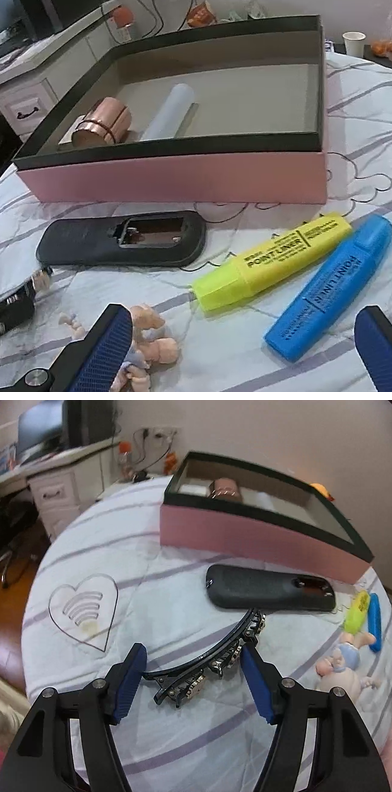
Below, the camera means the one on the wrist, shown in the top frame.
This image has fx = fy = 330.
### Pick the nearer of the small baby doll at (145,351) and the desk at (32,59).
Looks like the small baby doll.

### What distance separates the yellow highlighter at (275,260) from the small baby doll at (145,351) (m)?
Looks like 0.090 metres.

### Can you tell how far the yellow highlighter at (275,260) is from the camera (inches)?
Close to 7.5 inches.

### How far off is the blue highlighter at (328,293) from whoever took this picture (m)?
Approximately 0.171 metres.

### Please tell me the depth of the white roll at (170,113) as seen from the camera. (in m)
Maybe 0.298 metres.

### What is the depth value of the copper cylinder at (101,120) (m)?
Estimated at 0.284 metres.

